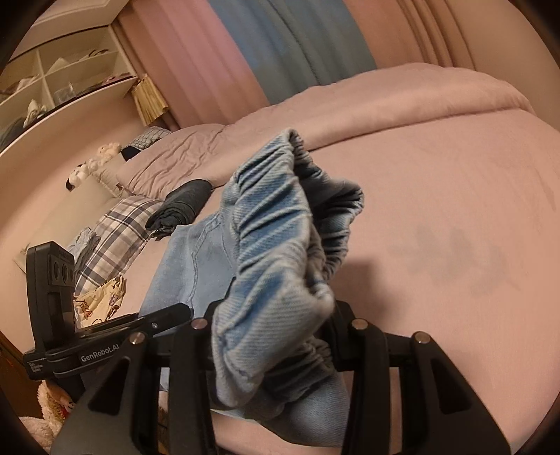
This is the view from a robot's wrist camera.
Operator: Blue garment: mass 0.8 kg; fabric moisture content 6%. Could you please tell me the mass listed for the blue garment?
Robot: The listed mass of the blue garment is 0.8 kg.
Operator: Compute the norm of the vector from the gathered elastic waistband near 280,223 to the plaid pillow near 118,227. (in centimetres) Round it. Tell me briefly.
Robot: Around 87 centimetres, point to point.
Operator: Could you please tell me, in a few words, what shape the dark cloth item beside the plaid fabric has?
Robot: A rounded, elongated bundle
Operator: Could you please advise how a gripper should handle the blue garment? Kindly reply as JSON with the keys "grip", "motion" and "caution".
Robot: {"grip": "pinch a thick fold of the fabric firmly", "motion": "lift slowly and let the loose cloth hang", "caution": "avoid snagging or dragging the fabric"}
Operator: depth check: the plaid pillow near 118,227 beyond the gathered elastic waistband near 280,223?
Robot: yes
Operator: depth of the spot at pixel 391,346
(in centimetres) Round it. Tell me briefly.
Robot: Somewhere near 7 centimetres.
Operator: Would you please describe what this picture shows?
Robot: A robot gripper's view of a bunched-up blue denim-like garment over a bed with pink covers, with plaid fabric, other cloth items and a shelf to the left and curtains behind.
